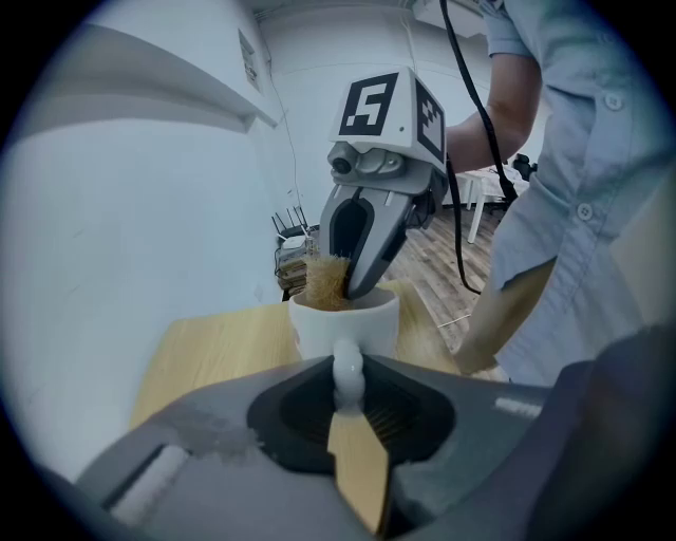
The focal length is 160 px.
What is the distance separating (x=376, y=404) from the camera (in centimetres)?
7.6

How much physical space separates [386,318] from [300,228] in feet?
4.955

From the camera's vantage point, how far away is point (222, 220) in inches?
25.66

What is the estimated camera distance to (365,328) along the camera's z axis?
0.114 metres

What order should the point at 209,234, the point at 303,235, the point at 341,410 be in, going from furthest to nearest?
the point at 303,235 > the point at 209,234 > the point at 341,410

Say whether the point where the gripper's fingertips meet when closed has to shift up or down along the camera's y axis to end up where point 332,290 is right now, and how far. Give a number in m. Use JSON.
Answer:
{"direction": "up", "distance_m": 0.040}

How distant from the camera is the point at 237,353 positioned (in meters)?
0.219

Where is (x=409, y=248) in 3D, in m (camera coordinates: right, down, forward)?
(0.702, -0.259, 1.560)

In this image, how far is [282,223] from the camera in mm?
1535

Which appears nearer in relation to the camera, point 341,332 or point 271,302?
point 341,332

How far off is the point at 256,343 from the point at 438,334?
281 millimetres

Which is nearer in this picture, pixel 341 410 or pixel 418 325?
pixel 341 410

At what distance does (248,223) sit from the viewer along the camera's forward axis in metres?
0.920

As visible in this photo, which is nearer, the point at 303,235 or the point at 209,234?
the point at 209,234

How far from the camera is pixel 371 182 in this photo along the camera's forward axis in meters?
0.126

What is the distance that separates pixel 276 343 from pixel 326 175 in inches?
82.52

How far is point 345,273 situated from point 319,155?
2.110 meters

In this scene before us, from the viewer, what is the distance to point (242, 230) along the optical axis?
0.831 meters

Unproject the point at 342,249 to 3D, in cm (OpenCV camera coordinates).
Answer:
(0.2, -2.6, 16.8)

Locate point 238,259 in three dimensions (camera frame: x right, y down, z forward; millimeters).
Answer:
(-547, -77, 756)

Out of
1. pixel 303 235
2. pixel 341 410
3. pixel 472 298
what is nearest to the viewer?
pixel 341 410

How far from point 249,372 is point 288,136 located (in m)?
2.198

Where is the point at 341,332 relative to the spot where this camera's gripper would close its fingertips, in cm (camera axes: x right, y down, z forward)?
(-0.8, -1.0, 0.3)

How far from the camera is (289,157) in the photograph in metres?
1.600

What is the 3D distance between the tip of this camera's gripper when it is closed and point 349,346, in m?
0.005

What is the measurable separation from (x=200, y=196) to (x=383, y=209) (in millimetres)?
783

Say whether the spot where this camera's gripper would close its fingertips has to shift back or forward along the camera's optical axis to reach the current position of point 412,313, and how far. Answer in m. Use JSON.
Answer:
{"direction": "forward", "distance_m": 0.121}
